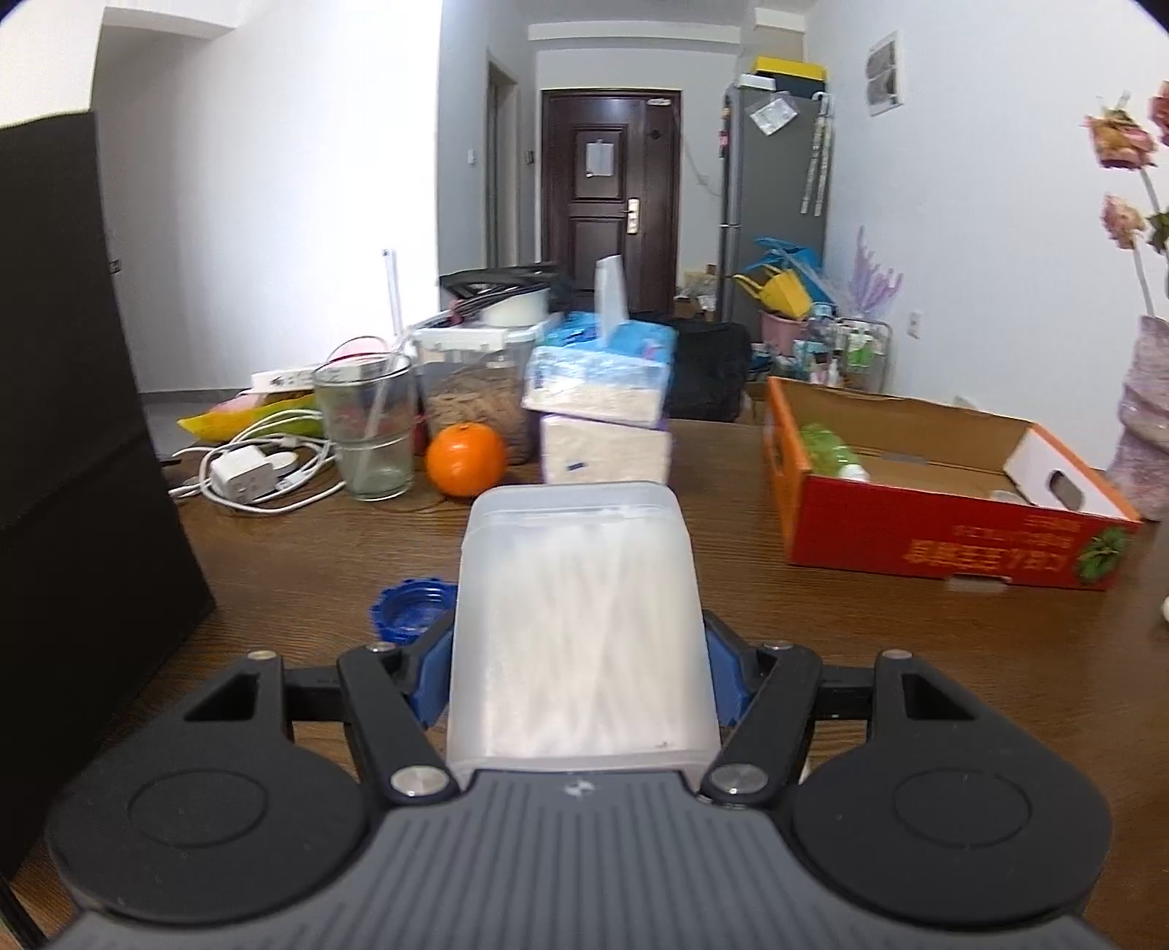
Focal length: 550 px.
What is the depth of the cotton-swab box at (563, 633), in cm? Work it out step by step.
Real size: about 5.6 cm
Opposite edges: (453, 634), (705, 633)
Size in the image = sqrt((705 - 453)^2 + (634 - 633)^2) = 252 px
Depth = focal length * real size / size in the image = 550 * 5.6 / 252 = 12.2 cm
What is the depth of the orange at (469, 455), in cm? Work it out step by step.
Real size: about 6.8 cm
Opposite edges: (428, 480), (502, 436)
Size in the image = sqrt((502 - 428)^2 + (480 - 436)^2) = 86 px
Depth = focal length * real size / size in the image = 550 * 6.8 / 86 = 43.5 cm
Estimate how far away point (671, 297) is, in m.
4.433
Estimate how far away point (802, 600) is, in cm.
32.4
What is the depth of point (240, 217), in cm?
237.3
